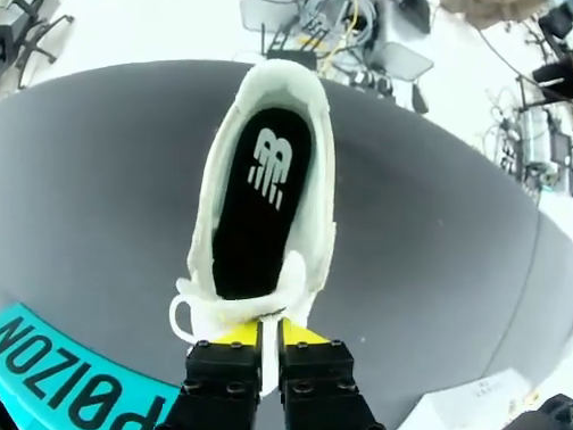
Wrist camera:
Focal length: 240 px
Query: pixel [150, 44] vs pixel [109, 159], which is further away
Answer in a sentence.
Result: Pixel [150, 44] is farther.
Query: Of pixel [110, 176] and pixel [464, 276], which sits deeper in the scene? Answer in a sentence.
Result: Pixel [464, 276] sits farther back.
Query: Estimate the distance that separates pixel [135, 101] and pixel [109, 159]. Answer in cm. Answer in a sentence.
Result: It's about 7.1 centimeters.
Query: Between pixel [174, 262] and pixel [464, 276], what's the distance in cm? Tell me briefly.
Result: Close to 36.4 centimeters.
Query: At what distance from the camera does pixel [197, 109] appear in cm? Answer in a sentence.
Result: It's about 21.4 centimeters away.
